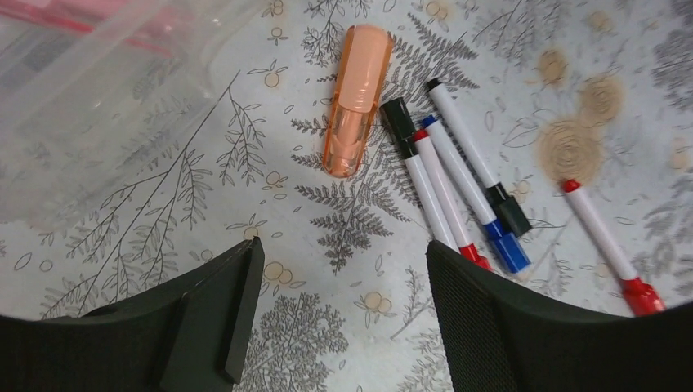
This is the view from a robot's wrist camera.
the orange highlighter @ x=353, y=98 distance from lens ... 191 mm
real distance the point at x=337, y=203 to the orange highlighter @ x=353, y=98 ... 59 mm
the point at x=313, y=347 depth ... 201 mm
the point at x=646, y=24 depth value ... 228 mm
